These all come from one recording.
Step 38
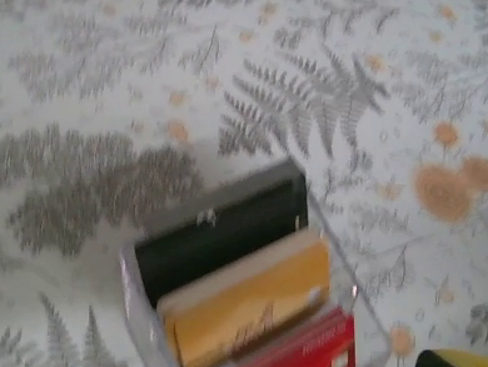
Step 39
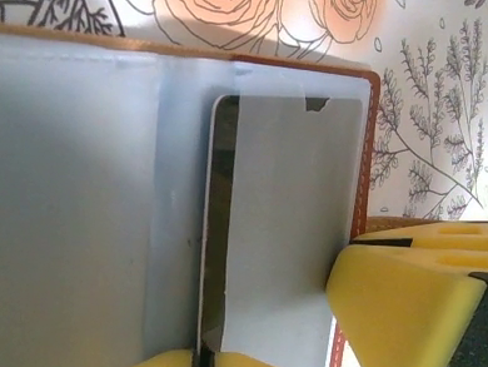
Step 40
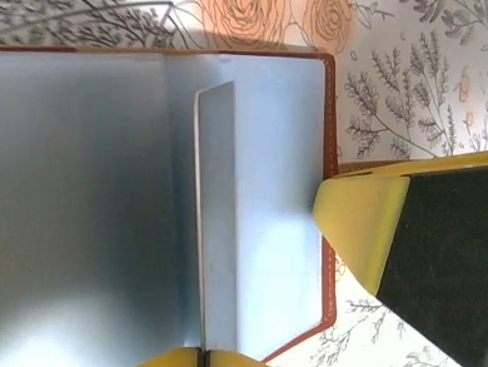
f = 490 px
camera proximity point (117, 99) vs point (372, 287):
point (117, 99)
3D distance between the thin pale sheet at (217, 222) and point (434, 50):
15.8 centimetres
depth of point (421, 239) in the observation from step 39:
12.6 centimetres
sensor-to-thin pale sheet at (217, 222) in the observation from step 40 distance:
13.8 centimetres
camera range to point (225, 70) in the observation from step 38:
36.7 centimetres
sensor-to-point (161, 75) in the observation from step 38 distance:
34.9 centimetres
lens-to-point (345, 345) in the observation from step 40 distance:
21.4 centimetres
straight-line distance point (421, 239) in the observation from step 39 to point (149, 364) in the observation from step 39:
7.6 centimetres
